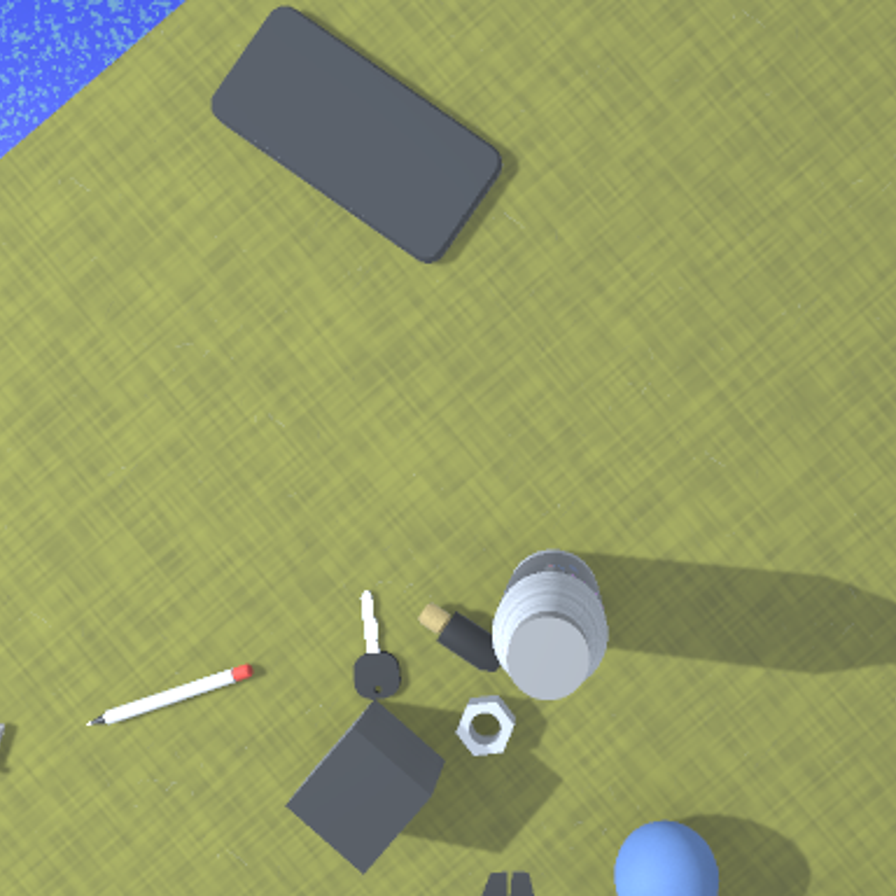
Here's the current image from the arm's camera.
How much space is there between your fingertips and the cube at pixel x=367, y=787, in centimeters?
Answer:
It's 31.1 centimeters.
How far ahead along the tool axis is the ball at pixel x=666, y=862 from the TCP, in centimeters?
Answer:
28.5 centimeters in the pointing direction.
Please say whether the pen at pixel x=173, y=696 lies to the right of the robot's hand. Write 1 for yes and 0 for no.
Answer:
0
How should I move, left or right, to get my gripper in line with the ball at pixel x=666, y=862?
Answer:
Right, as far as I can tell.
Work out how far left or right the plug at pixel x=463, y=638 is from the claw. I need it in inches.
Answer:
1.4 inches to the left, approximately.
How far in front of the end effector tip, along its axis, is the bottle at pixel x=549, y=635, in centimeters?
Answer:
The bottle at pixel x=549, y=635: 19.0 centimeters.
